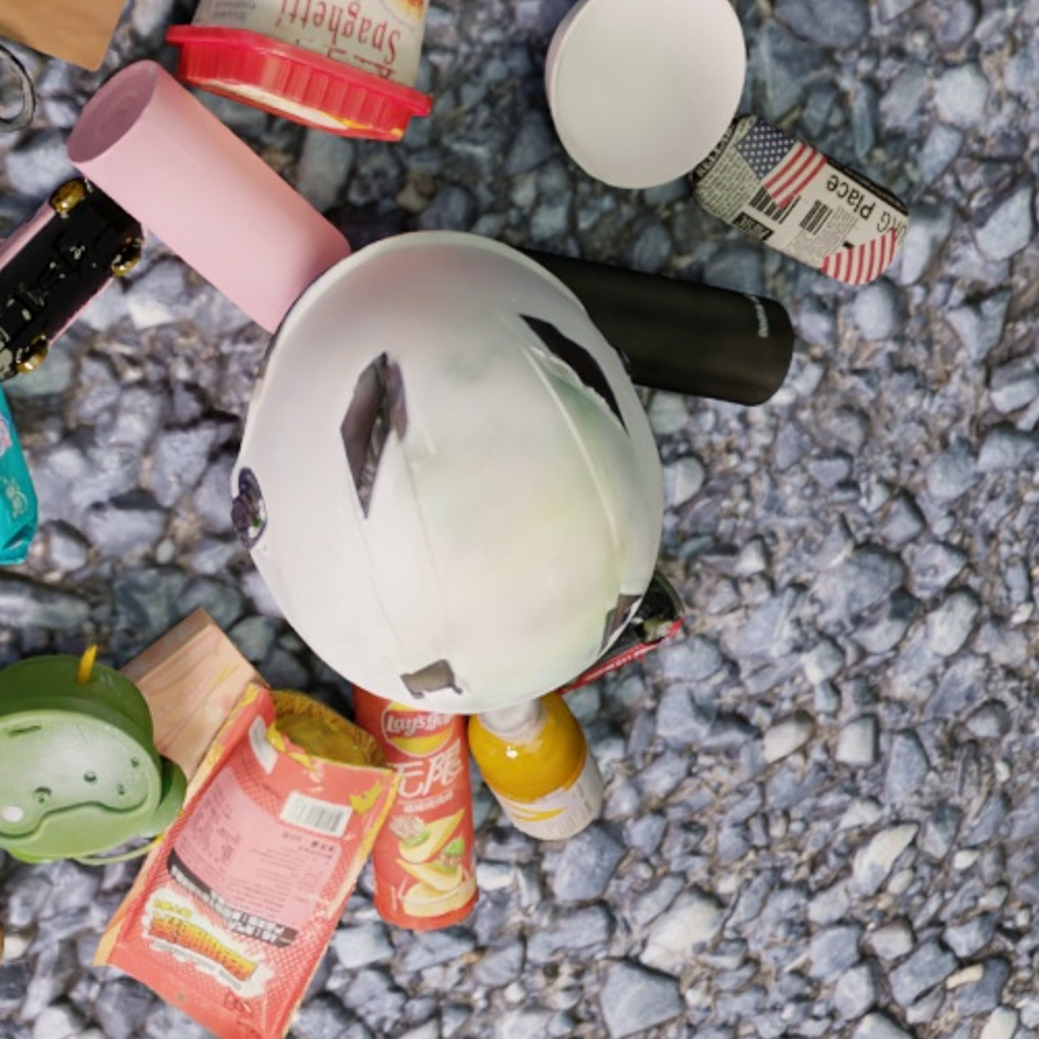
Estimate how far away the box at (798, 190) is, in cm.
114.5
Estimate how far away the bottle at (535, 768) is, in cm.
117.1
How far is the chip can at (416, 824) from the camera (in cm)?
117.4
